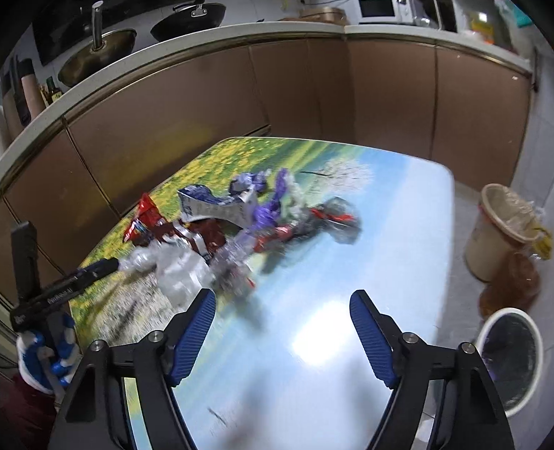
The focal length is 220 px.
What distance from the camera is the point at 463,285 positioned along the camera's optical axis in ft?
1.787

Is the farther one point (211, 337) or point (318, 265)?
point (318, 265)

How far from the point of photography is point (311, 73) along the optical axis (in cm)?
73.8

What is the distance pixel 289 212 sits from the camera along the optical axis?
30.3 centimetres

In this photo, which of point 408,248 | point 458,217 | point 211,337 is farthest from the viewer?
point 458,217

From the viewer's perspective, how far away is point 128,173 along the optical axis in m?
0.470

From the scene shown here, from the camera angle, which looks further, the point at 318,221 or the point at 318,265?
the point at 318,221

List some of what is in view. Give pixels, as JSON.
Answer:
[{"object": "white-rimmed bin", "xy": [509, 356]}, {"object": "beige lined bin", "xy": [501, 231]}]

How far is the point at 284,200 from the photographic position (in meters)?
0.324

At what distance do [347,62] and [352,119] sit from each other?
1.080ft

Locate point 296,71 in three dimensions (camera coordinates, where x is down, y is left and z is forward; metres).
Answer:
(-0.588, -0.071, 0.689)

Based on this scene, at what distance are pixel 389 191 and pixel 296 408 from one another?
29.4 centimetres

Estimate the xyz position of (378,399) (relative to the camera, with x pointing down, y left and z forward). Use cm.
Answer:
(13.9, -8.1, 12.0)

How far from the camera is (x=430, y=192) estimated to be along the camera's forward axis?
0.269m

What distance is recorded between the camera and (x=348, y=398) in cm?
12.9

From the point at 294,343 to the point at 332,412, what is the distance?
0.073 metres

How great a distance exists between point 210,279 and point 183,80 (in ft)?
1.785

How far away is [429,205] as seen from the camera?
0.253 metres
